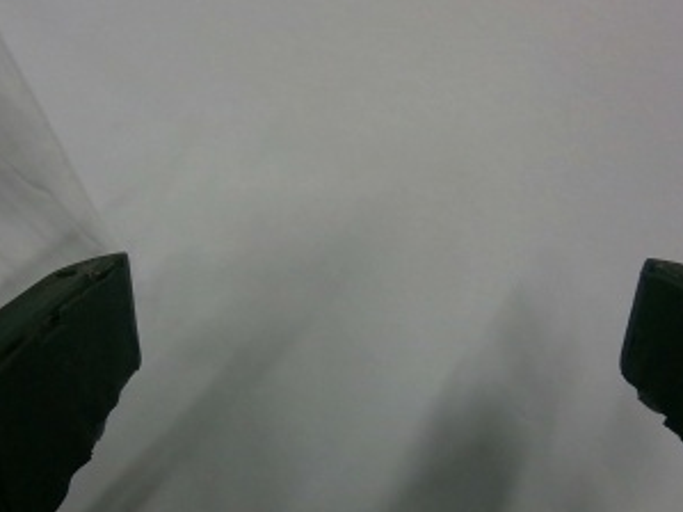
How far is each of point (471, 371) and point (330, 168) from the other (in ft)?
0.235

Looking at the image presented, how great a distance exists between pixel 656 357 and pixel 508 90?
0.123 meters

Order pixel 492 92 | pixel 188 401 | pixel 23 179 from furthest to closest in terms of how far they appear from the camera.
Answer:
pixel 492 92 → pixel 23 179 → pixel 188 401

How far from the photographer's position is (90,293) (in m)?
0.076

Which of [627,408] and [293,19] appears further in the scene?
[293,19]

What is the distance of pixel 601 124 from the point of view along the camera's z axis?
0.573ft

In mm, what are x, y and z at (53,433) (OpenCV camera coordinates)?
(-39, 24, 66)

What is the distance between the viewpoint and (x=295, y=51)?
17.7cm

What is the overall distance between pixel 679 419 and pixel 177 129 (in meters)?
0.144

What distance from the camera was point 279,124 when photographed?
0.519 feet

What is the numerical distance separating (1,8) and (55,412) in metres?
0.173

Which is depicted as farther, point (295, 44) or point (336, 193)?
point (295, 44)

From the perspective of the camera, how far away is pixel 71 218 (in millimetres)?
134

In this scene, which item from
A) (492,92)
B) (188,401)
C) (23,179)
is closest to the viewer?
(188,401)

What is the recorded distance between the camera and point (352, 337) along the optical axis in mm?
125

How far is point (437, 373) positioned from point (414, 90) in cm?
10.0

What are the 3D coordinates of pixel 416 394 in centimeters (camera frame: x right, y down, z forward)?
(1.8, 3.3, 12.0)

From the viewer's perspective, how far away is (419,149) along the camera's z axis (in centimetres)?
15.9

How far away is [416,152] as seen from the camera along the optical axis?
0.159 metres

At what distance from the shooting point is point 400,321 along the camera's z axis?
5.08 inches

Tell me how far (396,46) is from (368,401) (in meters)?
0.130

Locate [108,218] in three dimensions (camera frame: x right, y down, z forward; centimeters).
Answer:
(-6.4, -1.0, 13.5)
